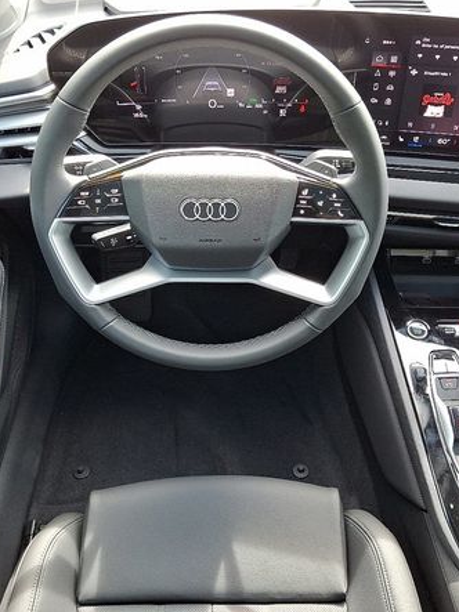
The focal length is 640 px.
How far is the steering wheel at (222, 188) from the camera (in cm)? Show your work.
Edge pixels: (30, 190), (388, 190)
Actual span ≈ 38.3 cm
Apparent span = 388 - 30 = 358 px
Distance = focal length × actual span / apparent span = 640 × 38.3 / 358 = 68.5 cm
